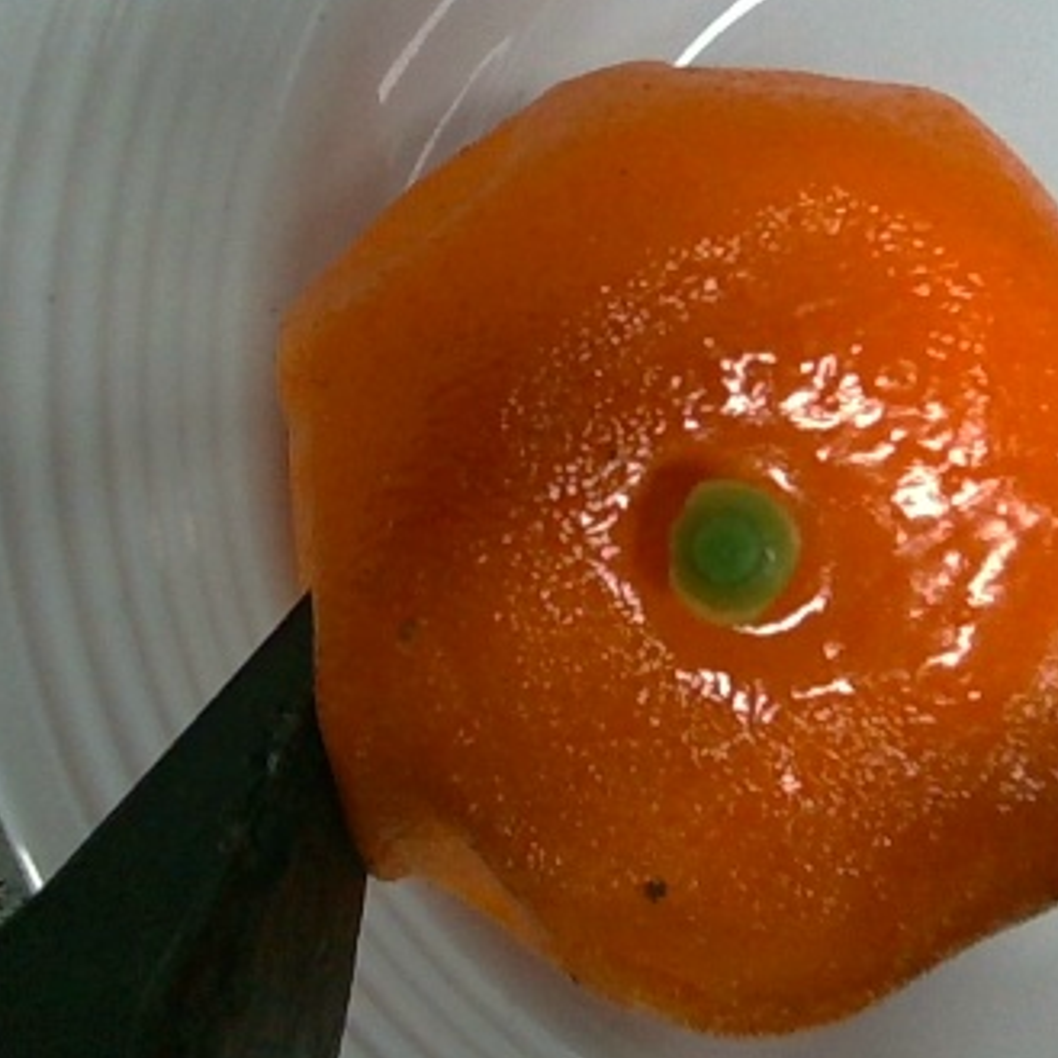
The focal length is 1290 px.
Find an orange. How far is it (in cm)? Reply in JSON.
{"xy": [734, 477], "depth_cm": 7.6}
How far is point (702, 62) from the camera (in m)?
0.137
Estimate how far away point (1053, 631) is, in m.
0.078
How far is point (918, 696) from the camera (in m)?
0.077
